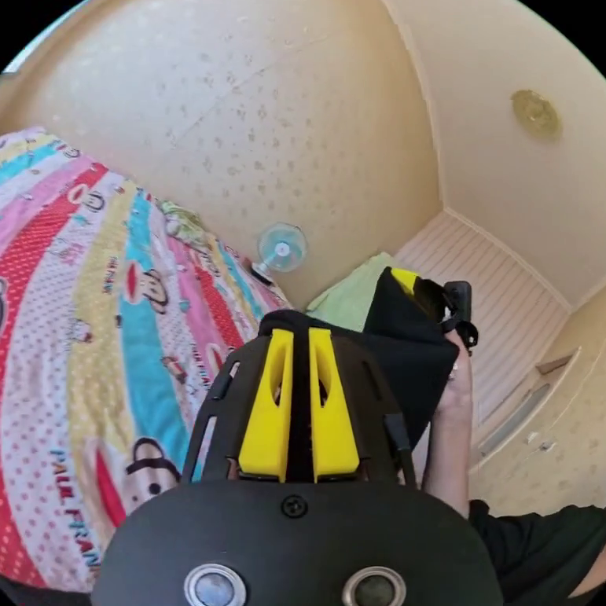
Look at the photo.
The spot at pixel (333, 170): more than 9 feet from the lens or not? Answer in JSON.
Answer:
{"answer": false}
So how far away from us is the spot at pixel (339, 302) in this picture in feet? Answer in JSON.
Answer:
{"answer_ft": 9.9}
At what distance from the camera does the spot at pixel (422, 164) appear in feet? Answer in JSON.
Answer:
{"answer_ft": 8.4}
